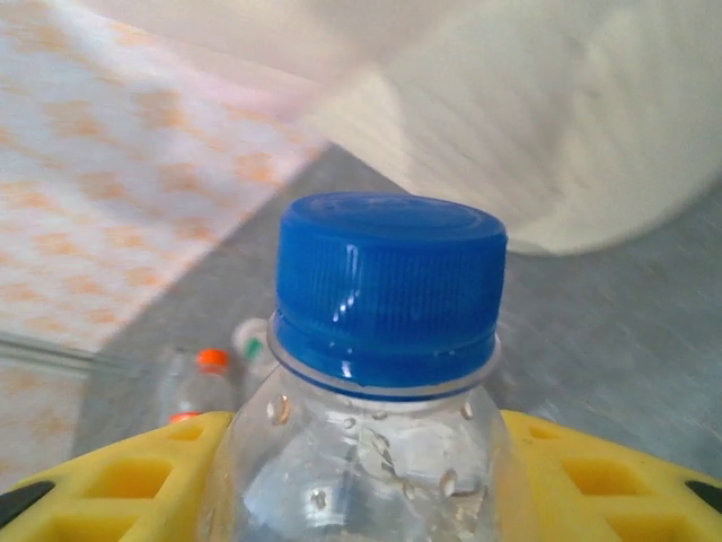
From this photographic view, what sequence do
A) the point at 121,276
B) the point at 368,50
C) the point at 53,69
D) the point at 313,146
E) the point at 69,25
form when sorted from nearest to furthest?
the point at 368,50 < the point at 69,25 < the point at 53,69 < the point at 313,146 < the point at 121,276

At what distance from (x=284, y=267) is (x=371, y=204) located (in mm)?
21

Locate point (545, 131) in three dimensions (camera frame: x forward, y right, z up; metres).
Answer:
(0.169, 0.069, 0.052)

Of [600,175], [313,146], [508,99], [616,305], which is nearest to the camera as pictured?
[508,99]

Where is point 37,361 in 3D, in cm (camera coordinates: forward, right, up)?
(78.2, -58.7, -16.9)

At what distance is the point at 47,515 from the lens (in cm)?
5.7

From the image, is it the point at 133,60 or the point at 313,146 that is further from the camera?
the point at 313,146

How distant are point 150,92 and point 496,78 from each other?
43.6 centimetres

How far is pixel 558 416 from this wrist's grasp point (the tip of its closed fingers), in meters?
0.20

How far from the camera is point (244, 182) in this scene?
0.58m

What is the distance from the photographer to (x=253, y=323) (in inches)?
16.62

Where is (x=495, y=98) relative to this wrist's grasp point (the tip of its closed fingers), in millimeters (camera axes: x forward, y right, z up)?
(59, 45, 94)

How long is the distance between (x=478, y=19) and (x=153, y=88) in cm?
43.9

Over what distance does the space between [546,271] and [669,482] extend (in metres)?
0.24

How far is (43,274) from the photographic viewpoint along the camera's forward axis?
655 millimetres

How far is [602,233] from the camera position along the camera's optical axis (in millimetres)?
245

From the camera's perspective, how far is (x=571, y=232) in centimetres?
24.5

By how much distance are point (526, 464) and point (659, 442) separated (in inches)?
7.67

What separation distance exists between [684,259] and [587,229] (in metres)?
0.06

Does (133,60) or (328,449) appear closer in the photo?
(328,449)

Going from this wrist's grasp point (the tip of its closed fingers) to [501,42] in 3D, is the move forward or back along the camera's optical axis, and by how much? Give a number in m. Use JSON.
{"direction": "forward", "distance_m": 0.039}

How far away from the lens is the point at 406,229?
7.0 centimetres

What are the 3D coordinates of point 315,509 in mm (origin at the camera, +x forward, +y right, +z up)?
(70, -8, -39)

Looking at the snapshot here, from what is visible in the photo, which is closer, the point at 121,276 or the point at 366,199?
the point at 366,199

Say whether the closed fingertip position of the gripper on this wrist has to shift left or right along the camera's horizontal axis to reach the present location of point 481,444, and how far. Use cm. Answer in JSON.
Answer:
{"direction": "right", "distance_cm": 2.0}

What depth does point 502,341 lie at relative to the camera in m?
0.29

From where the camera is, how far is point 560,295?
0.28m
